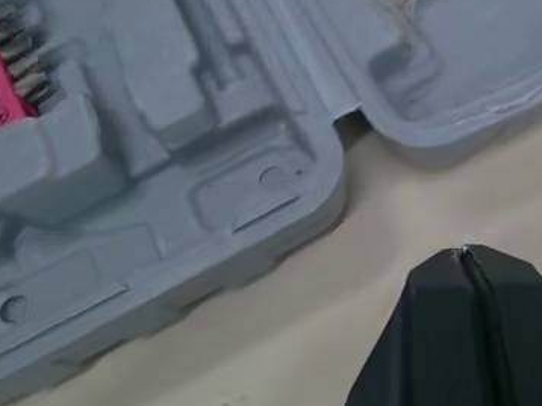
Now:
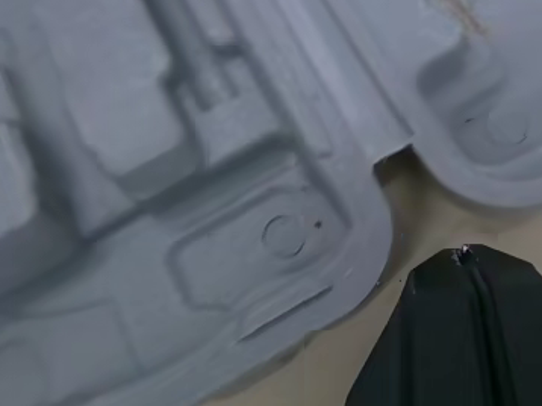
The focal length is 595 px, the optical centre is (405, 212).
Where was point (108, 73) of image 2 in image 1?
[154, 63]
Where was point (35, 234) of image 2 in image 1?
[98, 170]
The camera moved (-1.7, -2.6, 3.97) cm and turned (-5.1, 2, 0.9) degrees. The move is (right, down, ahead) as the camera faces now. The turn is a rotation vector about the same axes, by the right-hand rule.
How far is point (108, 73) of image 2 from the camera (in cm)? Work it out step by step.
Same point in image 1: (154, 63)
Lens distortion: small
Corrected for the turn = (154, 63) rotated by (5.1, -2, -0.9) degrees = (119, 7)
Parallax in y = 7 - 73 = -66 px
Pixels from centre = 7 - 212 = -205 px
Depth = (focal length * move down - pixels from centre * move ahead) / parallax = (595 * (-2.6) - (-205) * 3.97) / (-66) = (-1547 - (-813.85)) / (-66) = -733.15 / (-66) = 11.1 cm
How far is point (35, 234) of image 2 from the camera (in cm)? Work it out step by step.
Same point in image 1: (98, 170)
Lens distortion: too large to triangulate
Estimated depth: about 10.4 cm
